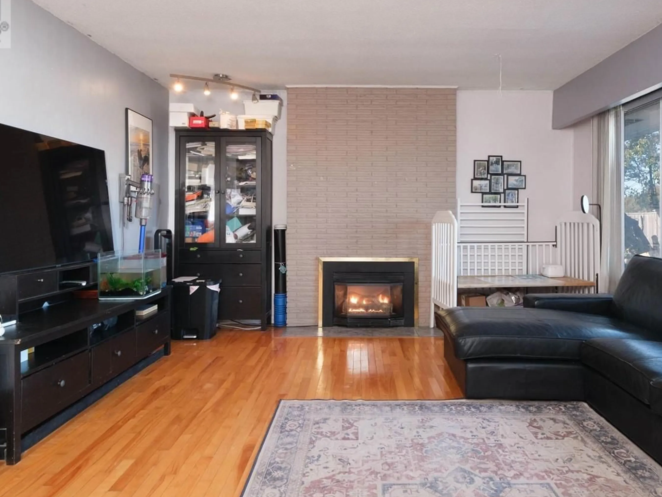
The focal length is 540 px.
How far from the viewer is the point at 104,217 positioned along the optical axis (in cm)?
435

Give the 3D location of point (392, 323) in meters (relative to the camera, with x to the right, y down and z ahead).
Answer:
(0.66, 0.79, 5.70)

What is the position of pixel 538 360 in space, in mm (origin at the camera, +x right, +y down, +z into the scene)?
(1293, 692, 3269)

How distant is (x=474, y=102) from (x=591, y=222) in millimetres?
1842

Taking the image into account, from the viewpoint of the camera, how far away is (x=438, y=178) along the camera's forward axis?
18.9 ft

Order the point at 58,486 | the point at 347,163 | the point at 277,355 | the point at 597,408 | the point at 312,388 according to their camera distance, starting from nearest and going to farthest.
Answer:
1. the point at 58,486
2. the point at 597,408
3. the point at 312,388
4. the point at 277,355
5. the point at 347,163

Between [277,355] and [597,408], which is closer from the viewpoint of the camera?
[597,408]

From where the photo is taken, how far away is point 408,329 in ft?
18.4

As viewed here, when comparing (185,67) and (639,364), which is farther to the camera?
(185,67)

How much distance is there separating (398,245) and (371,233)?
316 mm

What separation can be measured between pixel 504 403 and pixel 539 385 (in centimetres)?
25

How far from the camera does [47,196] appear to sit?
3.54 meters

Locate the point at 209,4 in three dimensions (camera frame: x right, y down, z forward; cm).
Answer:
(-79, -160, 356)

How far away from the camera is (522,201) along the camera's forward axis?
19.5 ft

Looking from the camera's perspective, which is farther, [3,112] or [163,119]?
[163,119]

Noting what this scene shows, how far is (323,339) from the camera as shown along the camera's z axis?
5.26m

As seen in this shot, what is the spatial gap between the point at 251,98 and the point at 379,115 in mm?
1440

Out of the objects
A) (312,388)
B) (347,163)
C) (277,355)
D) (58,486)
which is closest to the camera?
(58,486)

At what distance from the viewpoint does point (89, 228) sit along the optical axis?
13.3ft

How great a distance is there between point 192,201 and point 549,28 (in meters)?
3.74

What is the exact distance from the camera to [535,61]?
4.67 meters

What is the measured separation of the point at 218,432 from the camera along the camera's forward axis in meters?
2.92

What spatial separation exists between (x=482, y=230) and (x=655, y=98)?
2240 millimetres
